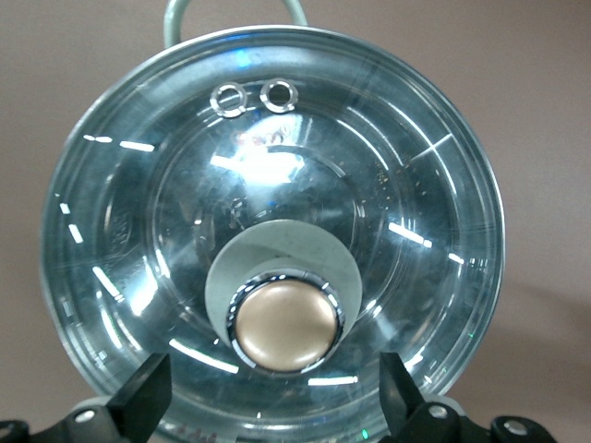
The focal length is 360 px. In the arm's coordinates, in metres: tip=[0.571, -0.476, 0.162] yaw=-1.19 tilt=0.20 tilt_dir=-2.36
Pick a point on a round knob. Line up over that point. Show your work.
Round knob: at (283, 324)
Spot straight below the gripper: (272, 245)
Error right in the picture ≈ 0.003 m
Error up in the picture ≈ 0.032 m (measured in the arm's xy plane; from this camera angle, the point appears below the landing spot)
Picture right, in the arm's axes = (cos(yaw), sin(yaw)) = (cos(-1.19), sin(-1.19)) = (0.372, -0.928)
Picture up, in the arm's axes = (-sin(yaw), cos(yaw)) = (0.928, 0.372)
Move = error right * picture right + error up * picture up = 0.003 * (0.372, -0.928) + 0.032 * (0.928, 0.372) = (0.031, 0.009) m
Target = tip + move = (0.571, -0.476) + (0.031, 0.009) = (0.602, -0.467) m
Length of the move = sqrt(0.031^2 + 0.009^2) = 0.032 m
Lined up before the move (within 0.02 m)? 0.032 >= 0.02, so no
